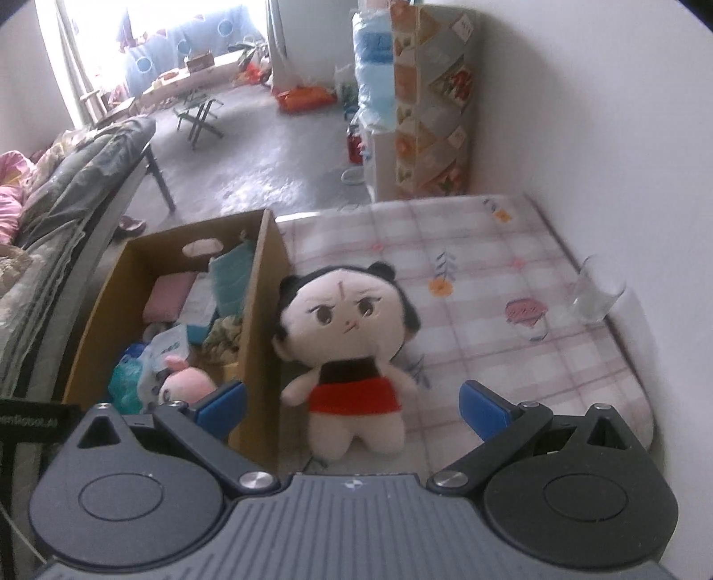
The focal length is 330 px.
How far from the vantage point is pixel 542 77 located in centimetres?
43.4

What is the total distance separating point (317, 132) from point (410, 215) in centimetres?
150.0

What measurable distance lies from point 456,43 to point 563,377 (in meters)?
0.677

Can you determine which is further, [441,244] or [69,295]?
[69,295]

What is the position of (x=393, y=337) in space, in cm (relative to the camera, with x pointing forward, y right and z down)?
(35.2, 4.0, 3.6)

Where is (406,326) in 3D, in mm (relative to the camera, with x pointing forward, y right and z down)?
(365, 56, 25)

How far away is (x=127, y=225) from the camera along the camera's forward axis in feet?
4.529

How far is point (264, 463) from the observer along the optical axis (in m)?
0.320

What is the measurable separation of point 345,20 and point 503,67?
6.238ft

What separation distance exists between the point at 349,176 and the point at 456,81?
86.9cm

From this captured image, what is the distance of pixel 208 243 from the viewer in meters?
0.510

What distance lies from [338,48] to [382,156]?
1582 millimetres

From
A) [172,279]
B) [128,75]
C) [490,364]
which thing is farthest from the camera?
[128,75]

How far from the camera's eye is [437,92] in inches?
24.79

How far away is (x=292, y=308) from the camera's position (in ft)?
1.202

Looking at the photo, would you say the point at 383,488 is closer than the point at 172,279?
Yes

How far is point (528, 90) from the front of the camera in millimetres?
493

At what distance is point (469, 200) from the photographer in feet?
1.960

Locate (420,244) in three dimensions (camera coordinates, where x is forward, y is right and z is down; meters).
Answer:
(0.540, 0.108, -0.098)

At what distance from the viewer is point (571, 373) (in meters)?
0.373

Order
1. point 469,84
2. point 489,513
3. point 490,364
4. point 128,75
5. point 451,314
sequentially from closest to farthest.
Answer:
point 489,513 < point 490,364 < point 451,314 < point 469,84 < point 128,75

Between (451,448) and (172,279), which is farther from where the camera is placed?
(172,279)

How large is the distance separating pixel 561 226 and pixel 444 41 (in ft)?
1.491
